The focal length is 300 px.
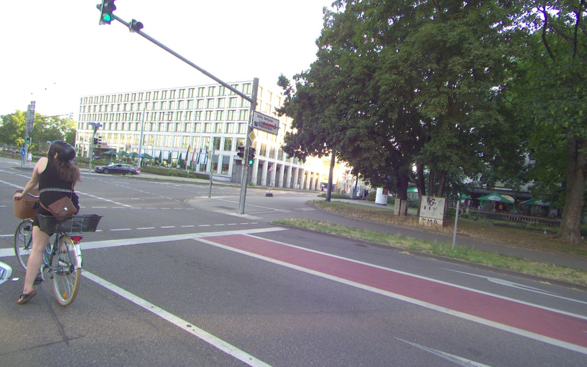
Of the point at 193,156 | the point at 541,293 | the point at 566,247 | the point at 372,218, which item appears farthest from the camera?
the point at 193,156

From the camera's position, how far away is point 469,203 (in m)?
45.0

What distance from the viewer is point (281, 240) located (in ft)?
30.0

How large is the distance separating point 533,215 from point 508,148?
29209 mm

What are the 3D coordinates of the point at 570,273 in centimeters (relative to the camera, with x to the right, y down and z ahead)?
(793, 228, 870)

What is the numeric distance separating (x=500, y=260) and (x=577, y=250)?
6516 millimetres

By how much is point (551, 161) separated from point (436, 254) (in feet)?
37.1

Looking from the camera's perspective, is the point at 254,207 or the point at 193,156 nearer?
the point at 254,207

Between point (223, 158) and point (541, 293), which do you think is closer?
point (541, 293)

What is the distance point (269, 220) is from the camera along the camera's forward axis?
13.9 metres

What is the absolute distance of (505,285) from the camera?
690 cm

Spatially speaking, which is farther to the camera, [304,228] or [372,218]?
[372,218]

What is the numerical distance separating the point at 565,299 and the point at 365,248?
190 inches

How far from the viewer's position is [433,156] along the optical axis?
1276 cm

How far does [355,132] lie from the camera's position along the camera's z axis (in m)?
13.6

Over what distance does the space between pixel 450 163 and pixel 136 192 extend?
17.0 meters

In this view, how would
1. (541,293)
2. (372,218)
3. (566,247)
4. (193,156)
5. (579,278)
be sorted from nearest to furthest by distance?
1. (541,293)
2. (579,278)
3. (566,247)
4. (372,218)
5. (193,156)

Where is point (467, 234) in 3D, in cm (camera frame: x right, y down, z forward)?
(825, 196, 1440)

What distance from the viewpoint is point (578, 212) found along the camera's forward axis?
1410 centimetres

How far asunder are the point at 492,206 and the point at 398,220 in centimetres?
3090

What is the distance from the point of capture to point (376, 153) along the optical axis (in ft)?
45.3

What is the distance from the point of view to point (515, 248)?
1289 centimetres

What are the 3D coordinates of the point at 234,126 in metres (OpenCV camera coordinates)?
(-14.27, -14.67, 70.80)
